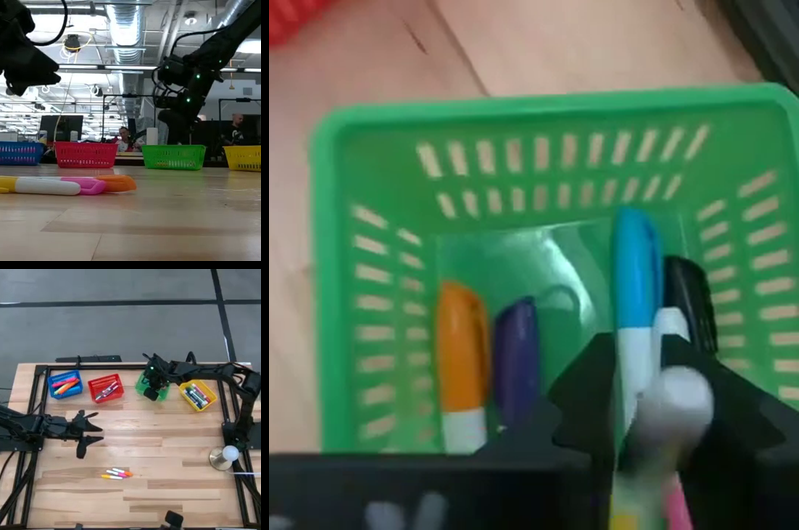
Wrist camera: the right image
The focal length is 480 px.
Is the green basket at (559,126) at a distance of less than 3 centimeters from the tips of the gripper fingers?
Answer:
Nope.
